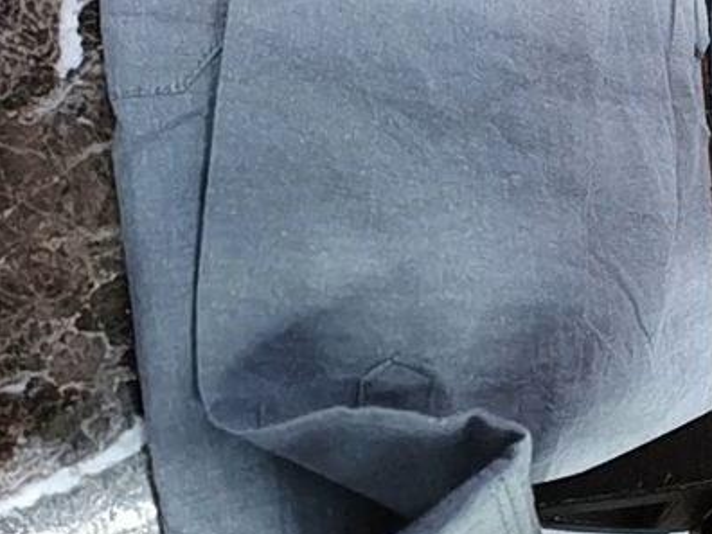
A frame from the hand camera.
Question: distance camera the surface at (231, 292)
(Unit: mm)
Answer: I'd say 148 mm.

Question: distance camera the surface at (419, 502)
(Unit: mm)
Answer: I'd say 155 mm.

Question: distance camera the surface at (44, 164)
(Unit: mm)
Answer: I'd say 128 mm.

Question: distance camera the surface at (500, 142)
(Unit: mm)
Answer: I'd say 205 mm.

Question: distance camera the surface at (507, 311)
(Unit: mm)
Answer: I'd say 207 mm.

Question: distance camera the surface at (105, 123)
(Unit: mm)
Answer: I'd say 136 mm.

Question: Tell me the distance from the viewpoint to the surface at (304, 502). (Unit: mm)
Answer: Roughly 163 mm from the viewpoint.

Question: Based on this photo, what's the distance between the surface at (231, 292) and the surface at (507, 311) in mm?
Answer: Straight line: 102 mm.

